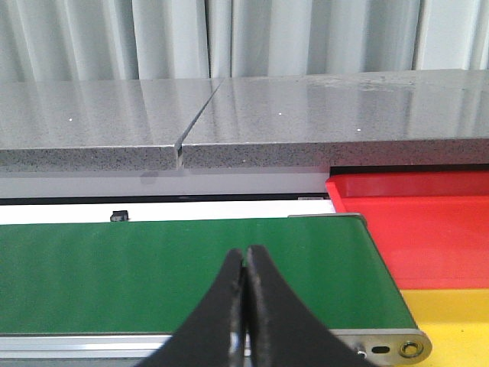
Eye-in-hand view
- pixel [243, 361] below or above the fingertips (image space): Below.
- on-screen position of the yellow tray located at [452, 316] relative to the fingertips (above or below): Below.
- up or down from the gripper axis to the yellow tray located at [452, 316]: Down.
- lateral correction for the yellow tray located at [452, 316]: Right.
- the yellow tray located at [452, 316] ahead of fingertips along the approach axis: 17.5 cm.
